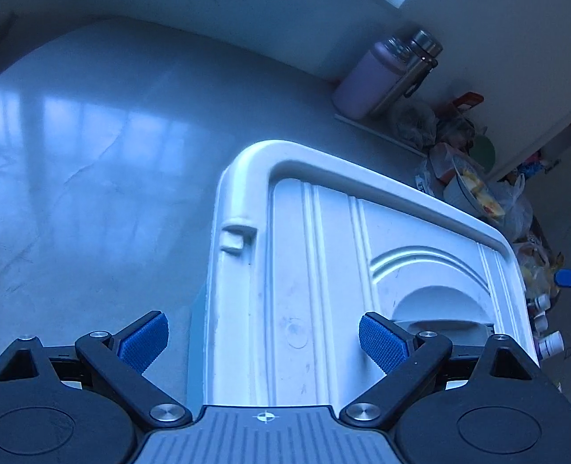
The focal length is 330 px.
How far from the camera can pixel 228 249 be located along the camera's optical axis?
0.146 m

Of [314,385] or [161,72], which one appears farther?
[161,72]

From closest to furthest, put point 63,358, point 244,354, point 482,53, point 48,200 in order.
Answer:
1. point 63,358
2. point 244,354
3. point 48,200
4. point 482,53

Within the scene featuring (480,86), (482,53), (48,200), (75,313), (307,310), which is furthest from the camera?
(480,86)

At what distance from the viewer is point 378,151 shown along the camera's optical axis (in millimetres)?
647

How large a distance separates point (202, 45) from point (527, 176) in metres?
1.933

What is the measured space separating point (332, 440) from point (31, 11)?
2.488 feet

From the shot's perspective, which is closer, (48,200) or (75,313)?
(75,313)

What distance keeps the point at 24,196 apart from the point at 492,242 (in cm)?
47.7

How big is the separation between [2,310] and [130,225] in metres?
0.160

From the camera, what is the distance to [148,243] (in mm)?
323

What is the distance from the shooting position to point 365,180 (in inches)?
8.42

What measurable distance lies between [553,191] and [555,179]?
7.8 cm

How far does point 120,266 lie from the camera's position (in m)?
0.292

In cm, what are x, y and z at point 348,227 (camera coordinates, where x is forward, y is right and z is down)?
(19.7, 3.8, -0.3)

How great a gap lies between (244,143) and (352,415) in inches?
17.48

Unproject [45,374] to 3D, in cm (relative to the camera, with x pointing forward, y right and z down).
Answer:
(6.3, -6.1, 3.6)

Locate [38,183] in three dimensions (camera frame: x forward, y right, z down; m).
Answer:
(0.282, -0.263, -0.053)

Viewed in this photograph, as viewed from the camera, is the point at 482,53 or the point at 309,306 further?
the point at 482,53

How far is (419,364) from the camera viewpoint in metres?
0.079

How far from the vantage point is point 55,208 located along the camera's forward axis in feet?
0.925

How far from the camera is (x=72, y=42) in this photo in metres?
0.398

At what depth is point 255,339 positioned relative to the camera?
0.432 ft
